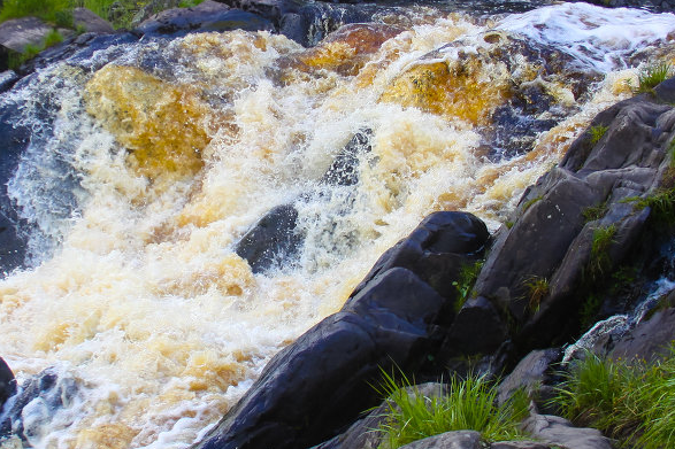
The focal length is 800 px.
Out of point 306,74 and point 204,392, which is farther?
point 306,74

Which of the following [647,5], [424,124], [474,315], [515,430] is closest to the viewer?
[515,430]

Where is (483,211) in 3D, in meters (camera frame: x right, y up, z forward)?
(1.38, 0.13, 8.07)

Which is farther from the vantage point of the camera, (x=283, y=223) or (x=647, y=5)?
(x=647, y=5)

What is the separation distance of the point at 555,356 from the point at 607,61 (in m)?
6.70

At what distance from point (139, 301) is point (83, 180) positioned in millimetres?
3131

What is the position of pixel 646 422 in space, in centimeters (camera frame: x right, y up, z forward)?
(129, -83, 368)

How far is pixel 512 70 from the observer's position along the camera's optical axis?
35.1ft

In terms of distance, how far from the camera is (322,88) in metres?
11.4

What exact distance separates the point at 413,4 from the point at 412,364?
10.9 m

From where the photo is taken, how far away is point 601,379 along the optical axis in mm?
4242

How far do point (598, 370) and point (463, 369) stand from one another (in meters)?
1.74

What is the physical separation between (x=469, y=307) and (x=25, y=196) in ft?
20.7

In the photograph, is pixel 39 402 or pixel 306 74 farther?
pixel 306 74

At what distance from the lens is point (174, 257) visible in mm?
8669

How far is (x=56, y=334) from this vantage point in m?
7.23

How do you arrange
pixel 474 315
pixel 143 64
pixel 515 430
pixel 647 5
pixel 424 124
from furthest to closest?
pixel 647 5 > pixel 143 64 > pixel 424 124 > pixel 474 315 > pixel 515 430

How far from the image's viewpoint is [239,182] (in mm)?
9750

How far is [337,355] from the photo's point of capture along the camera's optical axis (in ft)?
18.9

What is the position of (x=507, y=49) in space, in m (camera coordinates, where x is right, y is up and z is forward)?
(2.22, 2.34, 11.00)

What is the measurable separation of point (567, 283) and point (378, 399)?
150 cm

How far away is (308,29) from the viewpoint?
13.6 meters

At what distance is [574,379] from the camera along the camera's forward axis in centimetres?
440
